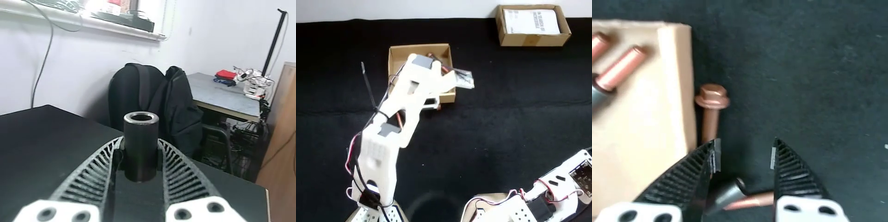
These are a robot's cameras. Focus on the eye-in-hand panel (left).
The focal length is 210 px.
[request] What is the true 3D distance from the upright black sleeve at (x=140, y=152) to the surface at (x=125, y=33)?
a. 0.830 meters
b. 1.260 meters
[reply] a
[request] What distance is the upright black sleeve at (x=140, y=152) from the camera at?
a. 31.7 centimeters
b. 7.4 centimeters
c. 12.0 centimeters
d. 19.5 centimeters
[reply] c
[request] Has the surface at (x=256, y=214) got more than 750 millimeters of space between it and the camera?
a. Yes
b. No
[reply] b
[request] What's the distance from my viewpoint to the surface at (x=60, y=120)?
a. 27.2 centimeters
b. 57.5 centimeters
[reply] b
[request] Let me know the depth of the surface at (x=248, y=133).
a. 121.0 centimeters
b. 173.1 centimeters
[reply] b
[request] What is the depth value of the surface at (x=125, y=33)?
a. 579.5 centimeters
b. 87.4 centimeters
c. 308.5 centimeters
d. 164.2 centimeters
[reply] b
